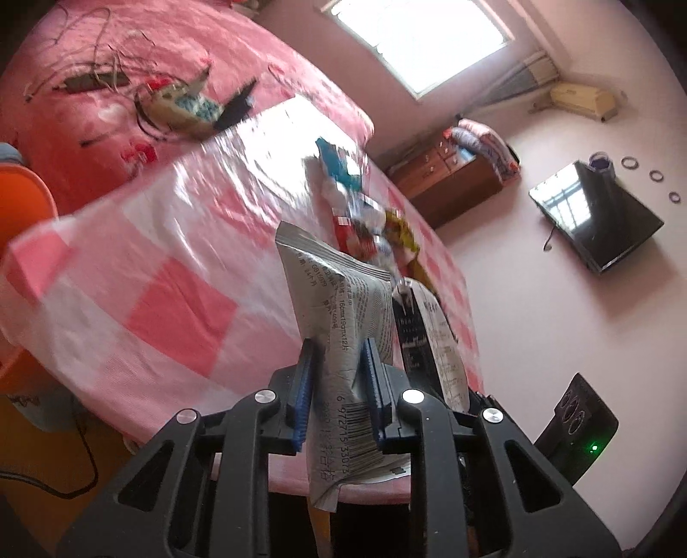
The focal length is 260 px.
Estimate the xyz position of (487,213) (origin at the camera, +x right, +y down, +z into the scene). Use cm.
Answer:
(93.2, -42.1, 144.2)

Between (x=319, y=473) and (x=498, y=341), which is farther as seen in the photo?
(x=498, y=341)

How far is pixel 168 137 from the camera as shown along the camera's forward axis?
0.27 meters

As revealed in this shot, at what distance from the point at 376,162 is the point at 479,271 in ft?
5.83

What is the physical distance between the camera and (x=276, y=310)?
7.17 inches

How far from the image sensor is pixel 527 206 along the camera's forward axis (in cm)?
118.4

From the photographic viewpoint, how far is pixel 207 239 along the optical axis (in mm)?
163

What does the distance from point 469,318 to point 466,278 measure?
799mm

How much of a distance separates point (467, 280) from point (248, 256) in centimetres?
128.7

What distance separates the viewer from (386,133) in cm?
232.5

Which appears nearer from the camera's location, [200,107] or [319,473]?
[319,473]

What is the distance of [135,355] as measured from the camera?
0.10 metres

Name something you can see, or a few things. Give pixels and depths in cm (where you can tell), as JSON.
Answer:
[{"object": "crumpled grey printed wrapper", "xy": [339, 296], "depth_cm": 11.0}, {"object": "orange container", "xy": [22, 206]}, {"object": "table", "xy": [180, 301], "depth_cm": 13.2}]

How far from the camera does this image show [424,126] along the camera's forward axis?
7.173ft

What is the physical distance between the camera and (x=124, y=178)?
0.652ft

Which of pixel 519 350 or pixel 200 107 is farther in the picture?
pixel 519 350

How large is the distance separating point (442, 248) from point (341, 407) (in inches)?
24.45

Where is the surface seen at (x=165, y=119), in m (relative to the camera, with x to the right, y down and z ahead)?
(-0.263, -0.244, 0.277)
